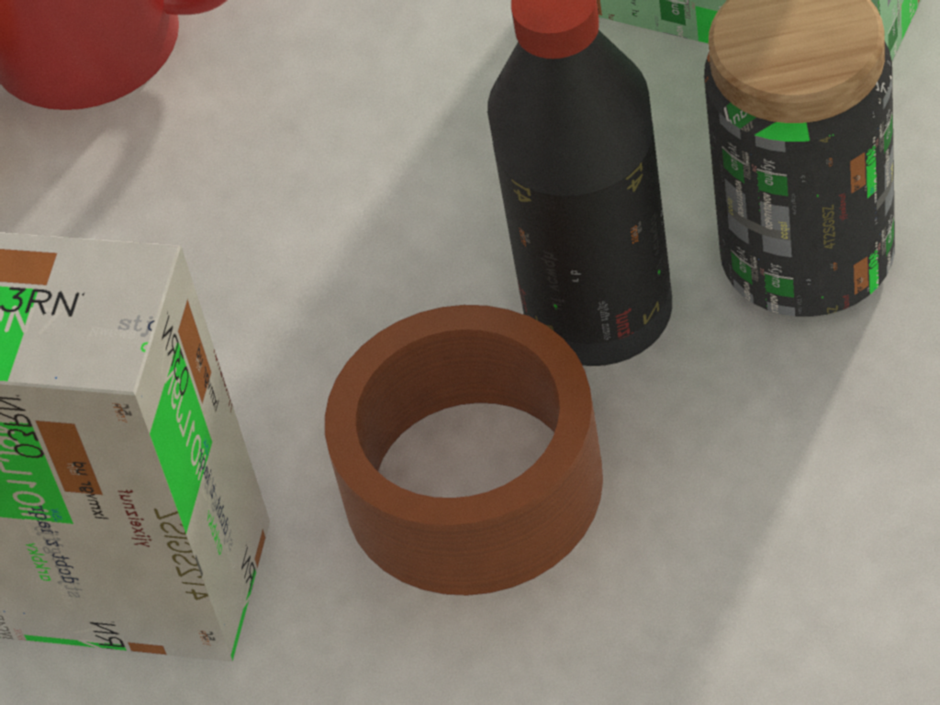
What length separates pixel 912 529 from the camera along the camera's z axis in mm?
1098

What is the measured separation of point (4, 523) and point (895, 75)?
424mm

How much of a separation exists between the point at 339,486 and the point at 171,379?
0.12 metres

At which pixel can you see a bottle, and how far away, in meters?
(581, 183), 1.071 meters

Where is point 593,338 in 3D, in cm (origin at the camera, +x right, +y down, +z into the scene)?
(4.8, -0.5, 114.5)

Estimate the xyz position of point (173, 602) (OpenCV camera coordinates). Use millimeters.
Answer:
(-107, 90, 1071)

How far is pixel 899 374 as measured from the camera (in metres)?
1.14

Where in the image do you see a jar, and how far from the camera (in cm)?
(801,151), 107.5 cm

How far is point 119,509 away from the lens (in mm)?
1025

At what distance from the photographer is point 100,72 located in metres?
1.26

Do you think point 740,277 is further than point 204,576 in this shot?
Yes

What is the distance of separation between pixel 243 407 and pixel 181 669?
11.9 centimetres

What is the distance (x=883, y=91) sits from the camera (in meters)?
1.08

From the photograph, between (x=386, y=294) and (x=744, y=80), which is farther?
(x=386, y=294)

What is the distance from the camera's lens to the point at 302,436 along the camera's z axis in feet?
3.80

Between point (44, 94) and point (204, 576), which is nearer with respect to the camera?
point (204, 576)

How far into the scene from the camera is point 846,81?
41.69 inches

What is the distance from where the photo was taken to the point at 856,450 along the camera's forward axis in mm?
1122

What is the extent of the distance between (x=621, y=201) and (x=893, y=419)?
0.14m
